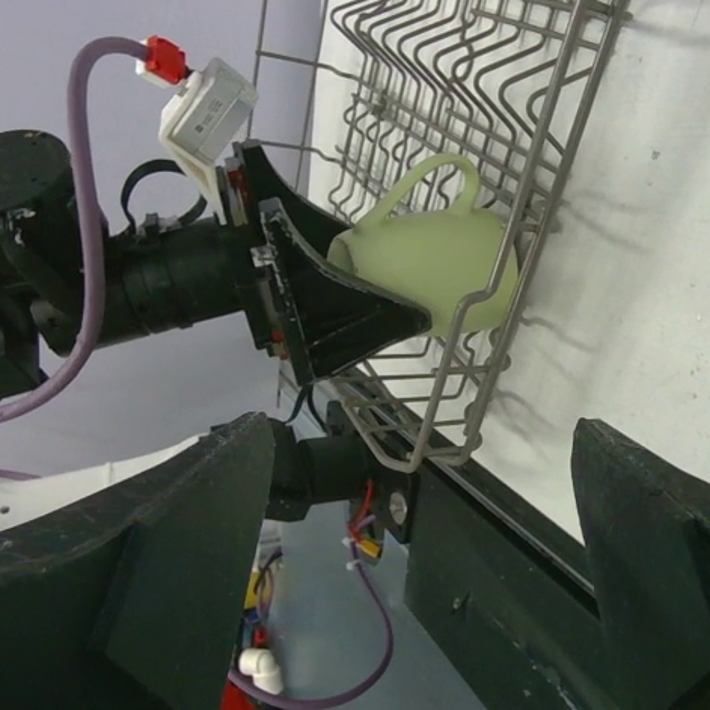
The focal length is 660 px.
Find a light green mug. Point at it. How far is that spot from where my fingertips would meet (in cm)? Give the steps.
Where the fingertips would meet: at (420, 427), depth ~ 14.9 cm
Light green mug: at (422, 254), depth ~ 39.1 cm
Ahead = object depth - fingertip depth = 39.1 - 14.9 = 24.2 cm
Right of the fingertips ~ -0.4 cm
Down from the fingertips ~ -7.4 cm
Straight-line distance = sqrt(ahead**2 + right**2 + down**2) = sqrt(24.2**2 + (-0.4)**2 + (-7.4)**2) = 25.3 cm
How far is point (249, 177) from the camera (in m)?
0.390
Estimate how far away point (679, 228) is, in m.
0.319
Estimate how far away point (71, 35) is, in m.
0.661
